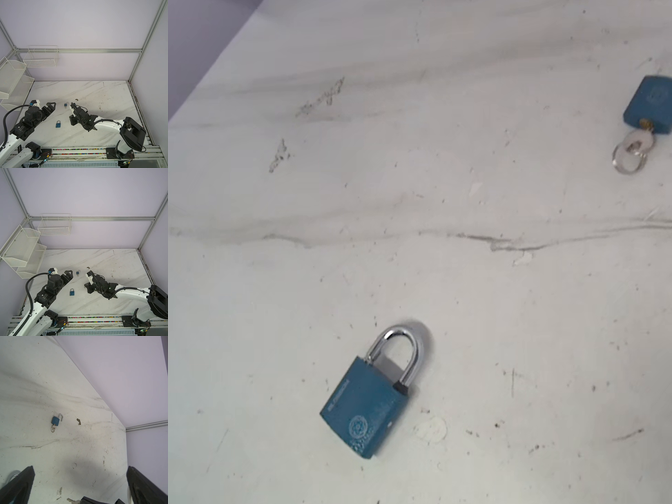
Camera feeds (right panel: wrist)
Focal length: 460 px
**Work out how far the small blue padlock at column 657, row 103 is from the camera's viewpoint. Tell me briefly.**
229 mm.

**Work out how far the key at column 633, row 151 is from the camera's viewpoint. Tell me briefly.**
232 mm.

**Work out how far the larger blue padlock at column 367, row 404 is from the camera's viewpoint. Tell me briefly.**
232 mm.

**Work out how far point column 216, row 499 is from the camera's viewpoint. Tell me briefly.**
270 mm.

